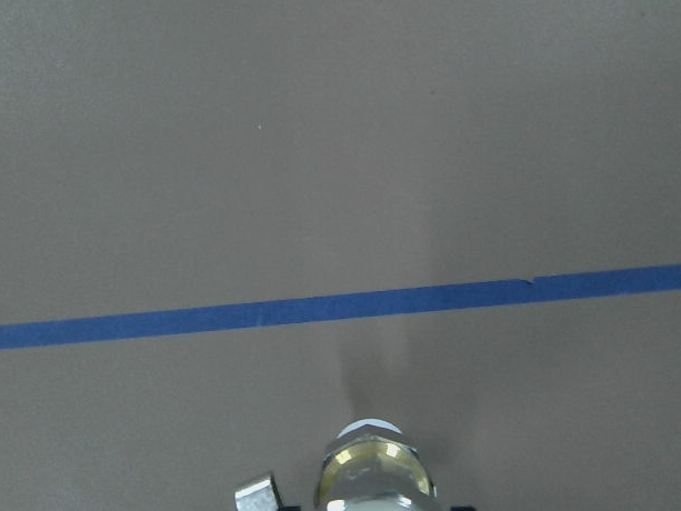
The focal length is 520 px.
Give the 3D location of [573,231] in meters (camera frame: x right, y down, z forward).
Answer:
(0.095, -0.010, 0.210)

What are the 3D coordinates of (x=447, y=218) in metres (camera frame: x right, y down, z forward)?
(0.044, -0.015, 0.211)

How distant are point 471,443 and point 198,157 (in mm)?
163

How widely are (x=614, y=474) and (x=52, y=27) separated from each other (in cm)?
29.7

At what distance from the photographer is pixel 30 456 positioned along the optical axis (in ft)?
0.712

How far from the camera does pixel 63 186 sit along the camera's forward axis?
21.5 cm

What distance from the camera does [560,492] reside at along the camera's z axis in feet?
0.694

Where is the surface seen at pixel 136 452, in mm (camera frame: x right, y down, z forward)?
(-86, 83, 216)

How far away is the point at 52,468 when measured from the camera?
0.217 m

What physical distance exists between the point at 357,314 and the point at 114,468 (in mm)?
121

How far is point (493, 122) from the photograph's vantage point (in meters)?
0.210

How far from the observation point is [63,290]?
215 millimetres

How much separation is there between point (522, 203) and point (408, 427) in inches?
4.05

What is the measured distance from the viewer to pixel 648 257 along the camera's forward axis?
0.209 meters

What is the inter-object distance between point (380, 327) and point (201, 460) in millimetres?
93

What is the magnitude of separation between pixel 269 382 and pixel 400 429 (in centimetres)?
5.7

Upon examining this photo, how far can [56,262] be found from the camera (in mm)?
215

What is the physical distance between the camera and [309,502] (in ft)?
0.703
